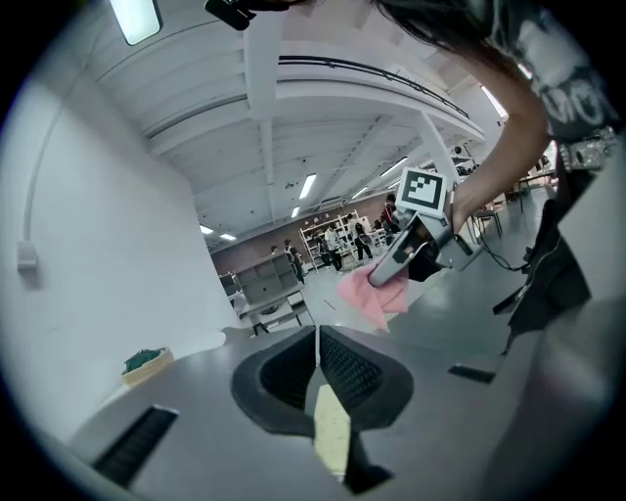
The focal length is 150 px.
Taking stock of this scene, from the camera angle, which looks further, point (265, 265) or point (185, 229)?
point (265, 265)

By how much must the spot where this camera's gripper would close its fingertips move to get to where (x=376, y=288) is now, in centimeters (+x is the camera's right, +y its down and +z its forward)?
(9.5, 0.8, 12.3)

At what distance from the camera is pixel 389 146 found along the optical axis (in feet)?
9.930

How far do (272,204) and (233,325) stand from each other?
10.639 feet

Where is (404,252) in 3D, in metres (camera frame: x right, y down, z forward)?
(0.130, 0.002, 0.194)

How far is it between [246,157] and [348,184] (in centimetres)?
335.4

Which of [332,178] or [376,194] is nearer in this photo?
[332,178]

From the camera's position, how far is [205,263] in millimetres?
1605

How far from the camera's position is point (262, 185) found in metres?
2.871

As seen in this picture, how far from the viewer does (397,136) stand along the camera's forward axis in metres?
2.649

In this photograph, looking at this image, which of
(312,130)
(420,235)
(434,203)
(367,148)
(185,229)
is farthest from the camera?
(367,148)

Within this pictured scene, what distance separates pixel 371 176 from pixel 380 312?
5161 millimetres

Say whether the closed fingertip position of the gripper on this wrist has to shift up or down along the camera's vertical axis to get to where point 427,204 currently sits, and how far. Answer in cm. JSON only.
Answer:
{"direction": "up", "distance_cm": 11.5}

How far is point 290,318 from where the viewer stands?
7.268ft

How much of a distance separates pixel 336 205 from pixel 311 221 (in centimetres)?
99.7

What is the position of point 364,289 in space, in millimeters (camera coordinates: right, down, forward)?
(85, 64, 238)

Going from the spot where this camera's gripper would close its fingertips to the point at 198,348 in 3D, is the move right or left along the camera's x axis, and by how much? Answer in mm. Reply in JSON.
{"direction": "left", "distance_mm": 519}

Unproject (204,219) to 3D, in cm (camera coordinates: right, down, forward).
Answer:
(-277.3, -80.5, 319.7)

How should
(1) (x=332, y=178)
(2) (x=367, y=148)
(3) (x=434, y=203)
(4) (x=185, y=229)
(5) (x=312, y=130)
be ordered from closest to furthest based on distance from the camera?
(3) (x=434, y=203), (4) (x=185, y=229), (5) (x=312, y=130), (2) (x=367, y=148), (1) (x=332, y=178)

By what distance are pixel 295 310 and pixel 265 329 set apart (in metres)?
0.620

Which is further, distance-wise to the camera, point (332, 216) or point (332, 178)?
point (332, 216)

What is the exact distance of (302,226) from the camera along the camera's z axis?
4707 mm

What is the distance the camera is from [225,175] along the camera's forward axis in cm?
211.8

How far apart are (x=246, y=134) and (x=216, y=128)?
40.9cm

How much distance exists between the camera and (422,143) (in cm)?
271.5

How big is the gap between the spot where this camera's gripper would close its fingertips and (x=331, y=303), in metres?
2.902

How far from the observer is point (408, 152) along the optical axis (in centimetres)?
319.4
